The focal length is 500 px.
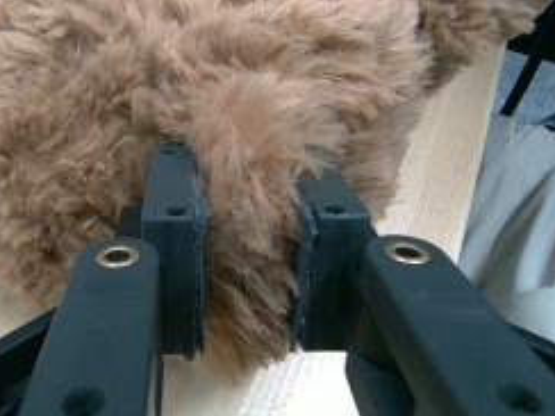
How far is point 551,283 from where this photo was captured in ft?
0.86

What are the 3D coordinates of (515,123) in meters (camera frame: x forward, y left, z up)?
(0.387, -0.171, 0.062)

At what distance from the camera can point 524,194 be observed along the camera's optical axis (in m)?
0.34

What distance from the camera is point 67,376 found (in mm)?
52

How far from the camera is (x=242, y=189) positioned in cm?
9.3

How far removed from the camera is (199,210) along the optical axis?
0.09m

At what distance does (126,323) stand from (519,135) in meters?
0.37

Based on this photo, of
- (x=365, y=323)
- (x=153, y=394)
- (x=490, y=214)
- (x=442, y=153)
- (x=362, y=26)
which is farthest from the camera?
(x=490, y=214)

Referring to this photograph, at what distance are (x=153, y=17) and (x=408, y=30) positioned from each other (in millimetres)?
55

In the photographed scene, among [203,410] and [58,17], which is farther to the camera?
[203,410]

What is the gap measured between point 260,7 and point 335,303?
0.200 ft

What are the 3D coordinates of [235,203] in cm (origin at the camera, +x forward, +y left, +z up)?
(9.2, 0.8, 0.1)

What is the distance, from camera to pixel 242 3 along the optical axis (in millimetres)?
104

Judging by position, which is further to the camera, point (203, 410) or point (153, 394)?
point (203, 410)

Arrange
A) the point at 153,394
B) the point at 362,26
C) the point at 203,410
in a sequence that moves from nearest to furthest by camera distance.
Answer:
the point at 153,394 → the point at 362,26 → the point at 203,410

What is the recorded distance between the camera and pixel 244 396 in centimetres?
15.8

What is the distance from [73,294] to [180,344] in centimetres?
2.6

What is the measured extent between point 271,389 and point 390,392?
0.301ft

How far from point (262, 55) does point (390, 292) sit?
5.5 cm

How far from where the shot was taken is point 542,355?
70mm

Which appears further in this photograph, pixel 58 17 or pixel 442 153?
pixel 442 153

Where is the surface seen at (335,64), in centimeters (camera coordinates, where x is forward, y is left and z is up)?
(10.3, -1.1, 2.9)

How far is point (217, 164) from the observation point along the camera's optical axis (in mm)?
94
